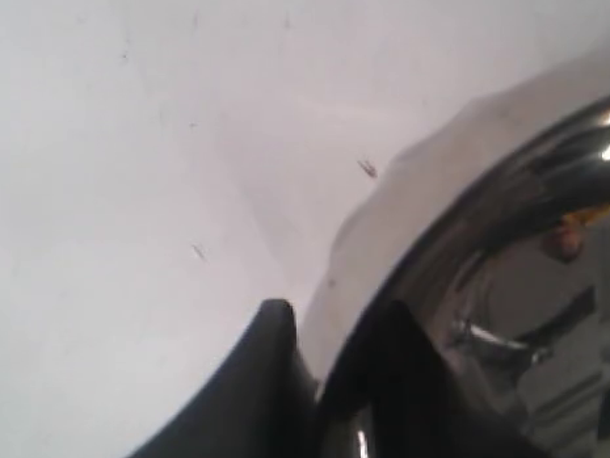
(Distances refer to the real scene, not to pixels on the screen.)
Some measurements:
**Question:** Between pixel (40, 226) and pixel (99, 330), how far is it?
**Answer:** 2.6 cm

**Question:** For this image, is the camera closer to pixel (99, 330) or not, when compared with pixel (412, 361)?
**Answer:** no

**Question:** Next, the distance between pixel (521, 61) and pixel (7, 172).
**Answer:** 11.1 cm

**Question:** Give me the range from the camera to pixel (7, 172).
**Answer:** 13.5 cm

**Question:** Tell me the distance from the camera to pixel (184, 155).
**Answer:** 13.7 cm

